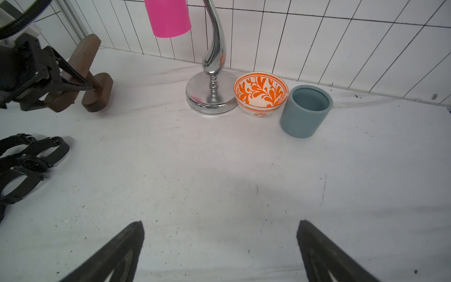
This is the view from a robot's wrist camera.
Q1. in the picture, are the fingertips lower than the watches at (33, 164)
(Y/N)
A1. Y

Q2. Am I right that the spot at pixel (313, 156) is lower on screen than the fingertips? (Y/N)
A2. N

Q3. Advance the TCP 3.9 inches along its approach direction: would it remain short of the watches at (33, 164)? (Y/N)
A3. Y

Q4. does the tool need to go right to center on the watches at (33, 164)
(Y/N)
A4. N

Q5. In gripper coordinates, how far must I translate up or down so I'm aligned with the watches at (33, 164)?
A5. 2.9 inches down

